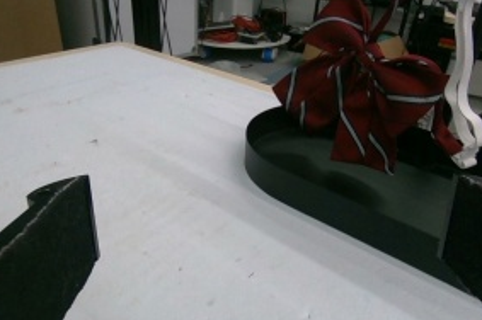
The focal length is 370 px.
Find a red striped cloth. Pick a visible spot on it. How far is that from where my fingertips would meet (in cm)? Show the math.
Where the fingertips would meet: at (257, 196), depth ≈ 11.2 cm
Red striped cloth: at (361, 94), depth ≈ 29.9 cm
Ahead = object depth − fingertip depth = 29.9 − 11.2 = 18.7 cm
Right of the fingertips ≈ 10.0 cm
Down from the fingertips ≈ -7.2 cm
Distance = √(ahead² + right² + down²) = √(18.7² + 10.0² + (-7.2)²) = 22.4 cm
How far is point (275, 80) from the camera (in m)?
2.536
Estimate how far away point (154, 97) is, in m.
0.475
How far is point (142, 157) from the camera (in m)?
0.347
